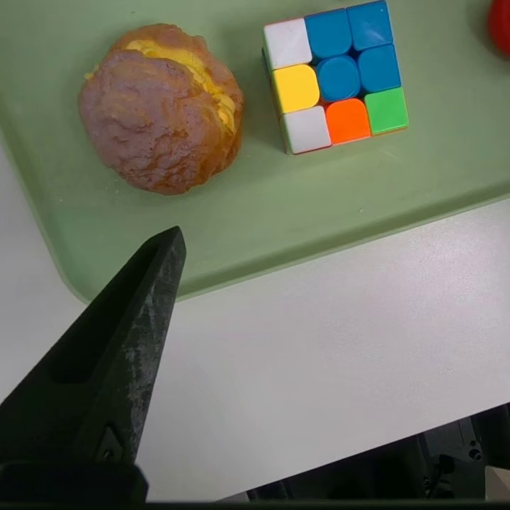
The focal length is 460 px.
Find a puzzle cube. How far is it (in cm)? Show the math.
Location: (332, 68)
Opposite edges: (273, 91), (398, 63)
Apparent size = sqrt((398 - 273)**2 + (91 - 63)**2) = 128 px
True size ~ 5.7 cm
Depth = focal length * true size / apparent size = 460 * 5.7 / 128 = 20.5 cm
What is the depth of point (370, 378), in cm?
29.5
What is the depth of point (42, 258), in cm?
25.4
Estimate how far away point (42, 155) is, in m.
0.242
